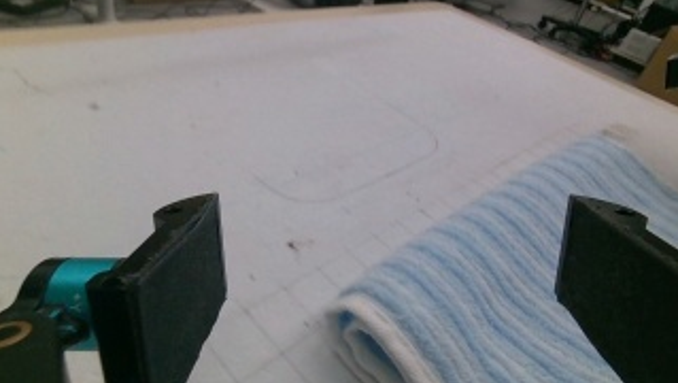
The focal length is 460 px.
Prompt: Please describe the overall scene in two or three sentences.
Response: The photograph shows a white tabletop bearing faint drawn lines and a few small marks, with a folded blue and white striped towel lying on the right side. Two dark gripper fingers enter the view from the left and right edges, and a teal part is visible at the lower left. Beyond the table, a cluttered floor area can be seen in the background.

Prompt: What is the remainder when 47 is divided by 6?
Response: The remainder when 47 is divided by 6 is 5.

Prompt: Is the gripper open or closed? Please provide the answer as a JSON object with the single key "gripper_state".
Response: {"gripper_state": "open"}

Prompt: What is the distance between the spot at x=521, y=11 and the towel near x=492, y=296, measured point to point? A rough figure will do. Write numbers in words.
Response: three hundred seventy-six centimetres

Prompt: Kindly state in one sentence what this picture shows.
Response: The picture shows a blue and white striped towel on a white work surface, viewed between the two dark fingers of a gripper.

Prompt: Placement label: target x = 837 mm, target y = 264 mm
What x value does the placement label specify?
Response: The placement label specifies an x value of 837 mm.

